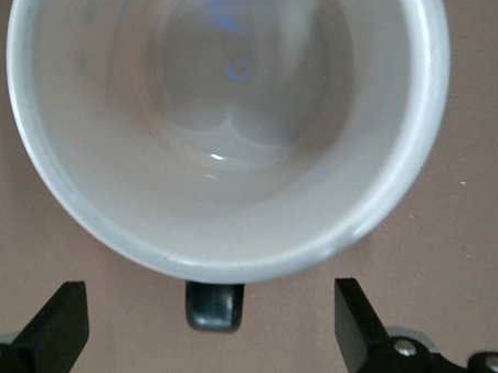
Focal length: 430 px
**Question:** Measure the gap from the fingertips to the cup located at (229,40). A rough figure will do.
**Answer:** Around 10cm

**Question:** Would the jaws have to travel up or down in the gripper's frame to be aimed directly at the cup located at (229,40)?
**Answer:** Up

